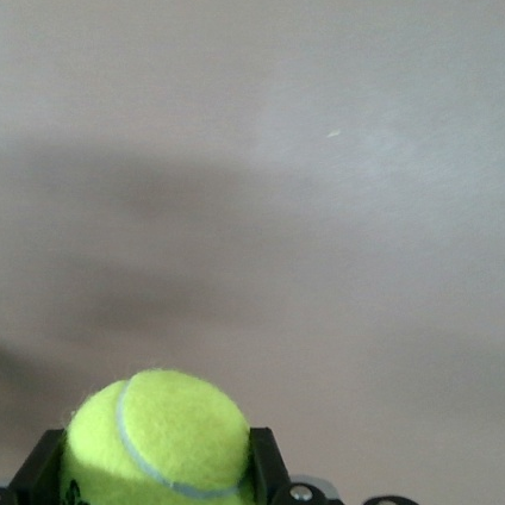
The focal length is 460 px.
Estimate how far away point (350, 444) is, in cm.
36.0
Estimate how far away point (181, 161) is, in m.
0.334
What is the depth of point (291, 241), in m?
0.332
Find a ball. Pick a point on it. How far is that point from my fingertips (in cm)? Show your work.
Where the fingertips would meet: at (158, 447), depth ≈ 16.4 cm
Ball: at (157, 451), depth ≈ 12.2 cm
Forward = object depth − fingertip depth = 12.2 − 16.4 = -4.2 cm
Right of the fingertips ≈ 0.3 cm
Down from the fingertips ≈ -1.4 cm
Straight-line distance = √(forward² + right² + down²) = √((-4.2)² + 0.3² + (-1.4)²) = 4.4 cm
